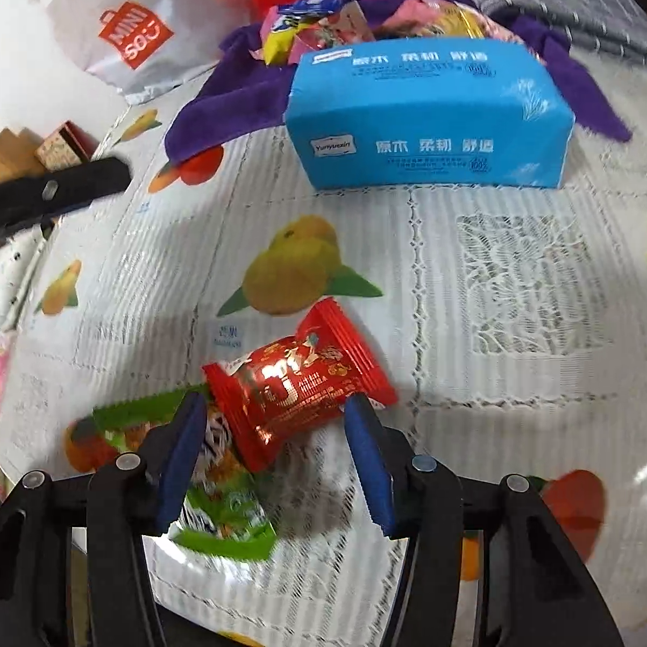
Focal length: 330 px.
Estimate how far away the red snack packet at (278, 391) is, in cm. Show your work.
Real size ≈ 6.6 cm
Endpoints: (226, 417), (367, 347)
Size in the image = √((367 - 226)² + (417 - 347)²) = 157 px
Distance from the camera = focal length × real size / size in the image = 330 × 6.6 / 157 = 13.9 cm
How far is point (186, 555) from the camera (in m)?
0.137
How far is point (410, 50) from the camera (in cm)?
13.2
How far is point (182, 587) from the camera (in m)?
0.130
